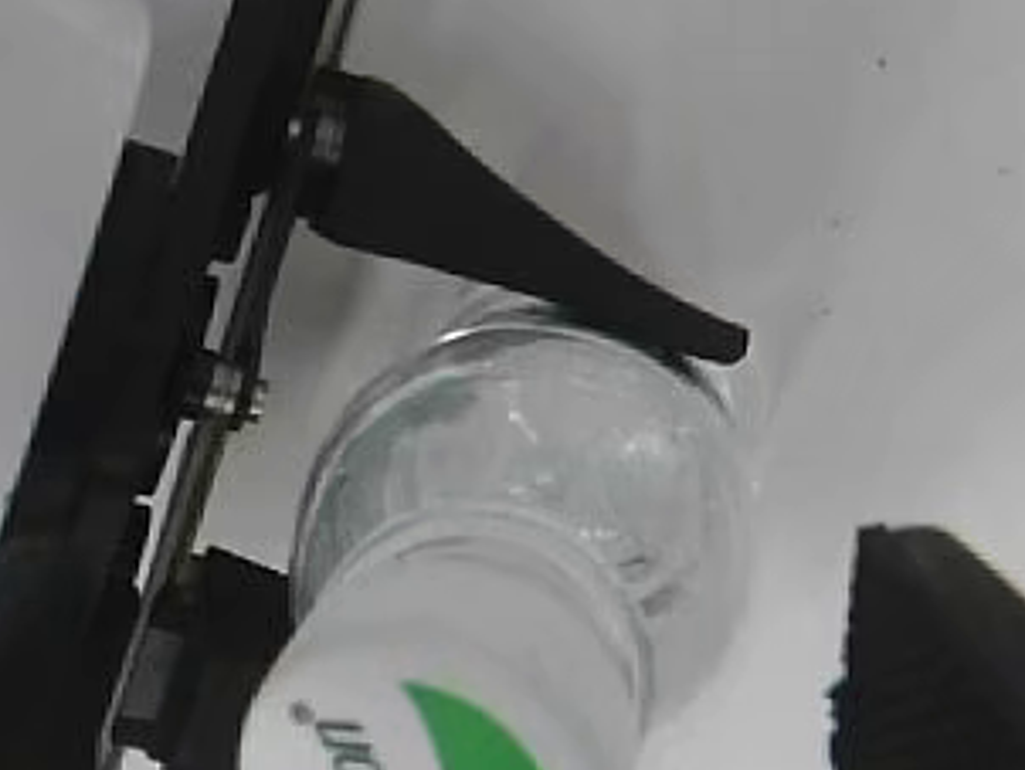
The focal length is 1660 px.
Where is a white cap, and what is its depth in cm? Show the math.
Pixel: (439, 737)
Edge pixels: (242, 739), (636, 739)
Span in the image = 636 - 242 = 394 px
True span ≈ 3.2 cm
Distance from the camera = focal length * true span / span in the image = 1660 * 3.2 / 394 = 13.5 cm
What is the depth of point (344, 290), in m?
0.32
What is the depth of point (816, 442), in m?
0.31
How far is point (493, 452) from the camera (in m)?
0.19
